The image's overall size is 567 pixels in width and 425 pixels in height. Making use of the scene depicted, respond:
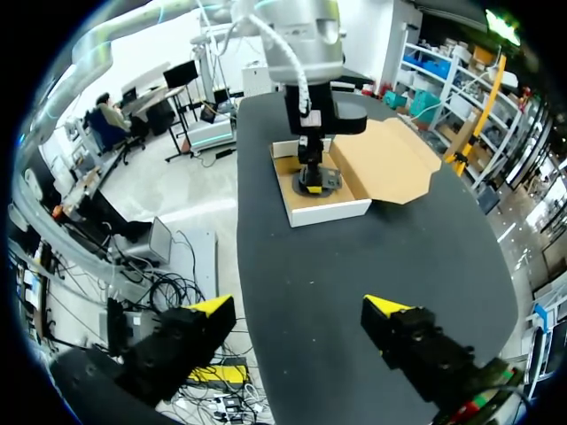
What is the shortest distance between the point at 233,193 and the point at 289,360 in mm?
1321

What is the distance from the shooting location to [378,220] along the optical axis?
0.330m

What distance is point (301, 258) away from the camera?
286 mm

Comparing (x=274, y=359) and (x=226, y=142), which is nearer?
(x=274, y=359)

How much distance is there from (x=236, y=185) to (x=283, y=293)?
1.310 meters

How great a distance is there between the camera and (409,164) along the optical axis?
299mm

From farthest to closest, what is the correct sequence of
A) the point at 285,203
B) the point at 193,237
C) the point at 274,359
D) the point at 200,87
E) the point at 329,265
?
the point at 200,87 → the point at 193,237 → the point at 285,203 → the point at 329,265 → the point at 274,359

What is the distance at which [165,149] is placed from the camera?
179.1 cm

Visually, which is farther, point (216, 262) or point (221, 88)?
point (221, 88)

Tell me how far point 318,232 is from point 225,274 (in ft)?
2.862

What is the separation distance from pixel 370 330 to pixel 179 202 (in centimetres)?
160.5

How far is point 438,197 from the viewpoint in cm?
37.7

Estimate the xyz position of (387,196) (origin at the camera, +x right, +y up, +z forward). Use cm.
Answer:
(15.7, 5.3, 29.0)

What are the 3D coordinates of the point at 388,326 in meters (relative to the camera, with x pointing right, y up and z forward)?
(0.043, -0.046, 0.070)

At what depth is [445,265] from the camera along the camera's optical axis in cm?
27.9

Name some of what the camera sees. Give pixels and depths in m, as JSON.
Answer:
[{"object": "box", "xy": [330, 212], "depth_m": 0.301}]

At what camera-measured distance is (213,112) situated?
4.700 feet

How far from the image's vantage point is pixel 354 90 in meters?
1.258
